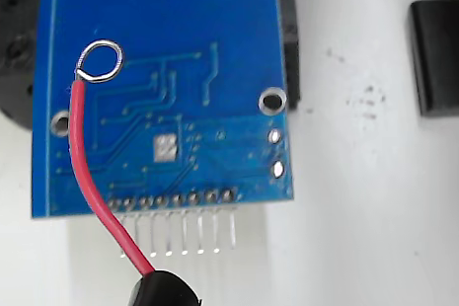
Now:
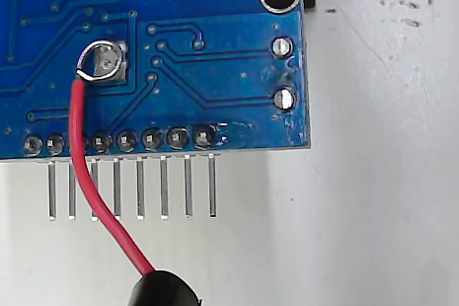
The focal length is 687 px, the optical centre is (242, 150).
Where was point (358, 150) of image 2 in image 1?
[332, 212]
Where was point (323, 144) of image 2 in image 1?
[305, 206]
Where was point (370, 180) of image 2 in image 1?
[341, 233]
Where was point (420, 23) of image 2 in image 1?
[375, 115]
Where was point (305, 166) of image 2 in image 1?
[293, 225]
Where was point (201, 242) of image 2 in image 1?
[219, 283]
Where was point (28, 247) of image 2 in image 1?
[85, 292]
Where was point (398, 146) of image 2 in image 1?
[361, 207]
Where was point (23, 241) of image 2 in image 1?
[81, 287]
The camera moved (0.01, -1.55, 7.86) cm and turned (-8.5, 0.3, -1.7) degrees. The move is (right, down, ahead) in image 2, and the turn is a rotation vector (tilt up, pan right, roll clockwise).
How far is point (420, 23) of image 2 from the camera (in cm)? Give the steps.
Same point in image 1: (375, 115)
Lens distortion: too large to triangulate
Estimated depth ~ 21.3 cm
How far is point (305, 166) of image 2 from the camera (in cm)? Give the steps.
Same point in image 1: (293, 225)
Lens distortion: small
Without the rotation = (293, 225) rotated by (8.5, -0.3, 1.7) degrees = (288, 124)
Parallax in y = 124 - 166 = -42 px
Pixels from centre = 124 - 150 = -26 px
Depth = (focal length * move down - pixels from centre * move ahead) / parallax = (687 * (-1.55) - (-26) * 7.86) / (-42) = (-1064.85 - (-204.36)) / (-42) = -860.49 / (-42) = 20.5 cm
